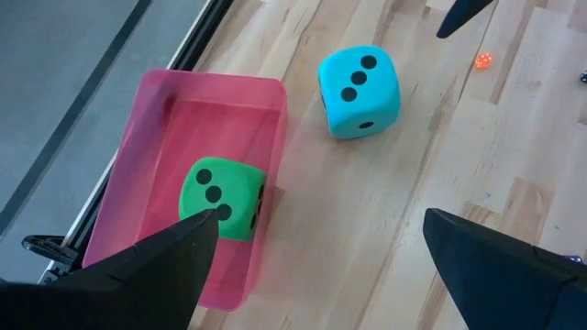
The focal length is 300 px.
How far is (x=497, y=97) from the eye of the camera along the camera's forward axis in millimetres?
370

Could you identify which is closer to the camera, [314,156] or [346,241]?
[346,241]

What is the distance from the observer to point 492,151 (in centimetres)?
35.5

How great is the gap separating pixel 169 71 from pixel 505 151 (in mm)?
421

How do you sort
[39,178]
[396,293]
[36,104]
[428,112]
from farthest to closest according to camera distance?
[36,104], [39,178], [428,112], [396,293]

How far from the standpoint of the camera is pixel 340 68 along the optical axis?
0.321 metres

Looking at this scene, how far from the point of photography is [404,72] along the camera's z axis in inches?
15.53

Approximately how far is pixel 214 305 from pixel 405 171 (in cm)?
26.3

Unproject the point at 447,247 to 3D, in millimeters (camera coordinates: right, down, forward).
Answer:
(47, 25, 93)

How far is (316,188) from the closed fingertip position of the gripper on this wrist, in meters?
0.264

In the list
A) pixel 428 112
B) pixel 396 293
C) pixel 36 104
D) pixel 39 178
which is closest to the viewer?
pixel 396 293

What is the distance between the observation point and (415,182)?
35.8 cm

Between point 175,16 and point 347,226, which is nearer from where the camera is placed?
point 347,226

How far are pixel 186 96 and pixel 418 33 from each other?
33.4cm

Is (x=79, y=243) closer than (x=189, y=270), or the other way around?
(x=189, y=270)

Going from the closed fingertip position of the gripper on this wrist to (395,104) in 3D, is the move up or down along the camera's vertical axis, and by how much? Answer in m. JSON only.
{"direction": "up", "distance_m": 0.085}

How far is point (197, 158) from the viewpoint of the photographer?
404 mm

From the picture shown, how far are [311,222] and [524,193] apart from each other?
24.8 centimetres

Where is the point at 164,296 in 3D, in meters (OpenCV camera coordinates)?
(-0.032, 0.031, 0.072)

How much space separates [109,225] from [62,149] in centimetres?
148.0

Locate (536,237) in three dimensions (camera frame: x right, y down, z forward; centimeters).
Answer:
(26.7, 7.8, 32.6)

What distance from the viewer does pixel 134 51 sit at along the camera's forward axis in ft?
5.129

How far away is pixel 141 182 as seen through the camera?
15.40 inches

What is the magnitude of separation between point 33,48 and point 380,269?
2.209 m

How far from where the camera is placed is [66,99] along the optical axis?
1.547 meters

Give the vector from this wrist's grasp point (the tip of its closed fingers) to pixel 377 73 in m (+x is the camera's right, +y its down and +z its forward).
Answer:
(0.076, -0.118, 0.204)

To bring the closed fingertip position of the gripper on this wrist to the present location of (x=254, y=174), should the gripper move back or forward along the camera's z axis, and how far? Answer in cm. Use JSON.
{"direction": "forward", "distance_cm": 20.2}
